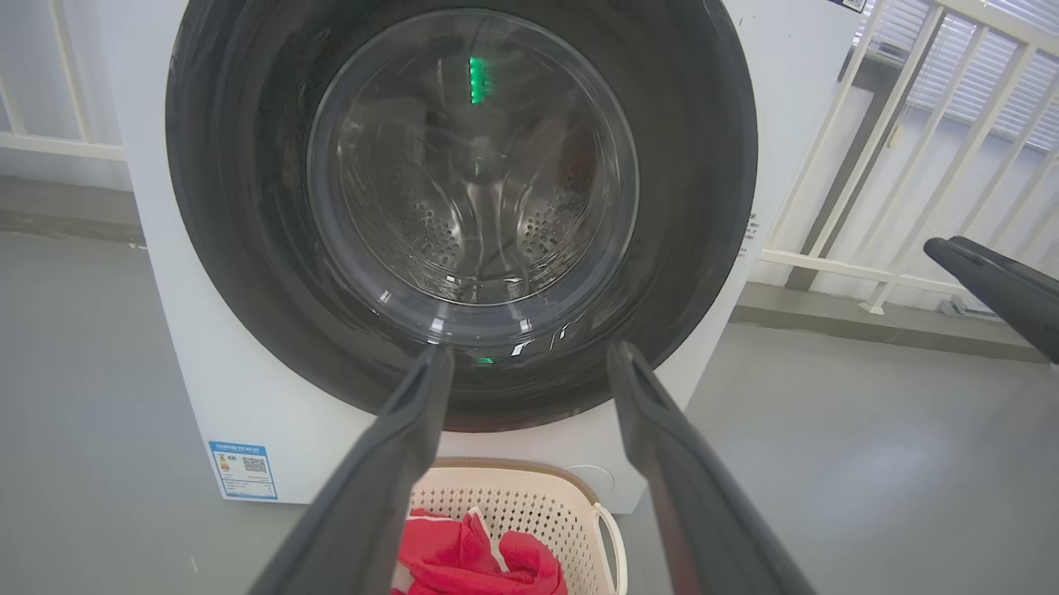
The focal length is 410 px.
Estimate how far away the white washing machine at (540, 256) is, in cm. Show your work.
Physical size ≈ 59.9 cm
Edge pixels: (150, 256), (754, 256)
Apparent size = 754 - 150 = 604 px
Depth = focal length · physical size / apparent size = 410 · 59.9 / 604 = 40.7 cm
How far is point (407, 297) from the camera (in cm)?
44.5
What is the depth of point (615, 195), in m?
0.39
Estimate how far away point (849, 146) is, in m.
1.44
